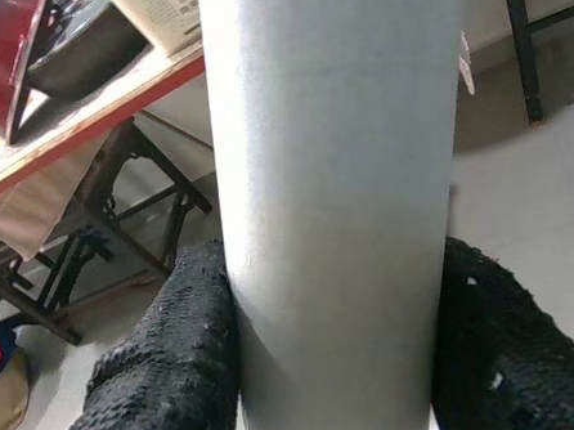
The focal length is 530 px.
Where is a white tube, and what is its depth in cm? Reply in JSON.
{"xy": [331, 215], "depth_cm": 6.4}
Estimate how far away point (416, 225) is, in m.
0.066
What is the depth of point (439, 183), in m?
0.067
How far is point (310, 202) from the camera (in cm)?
6.4
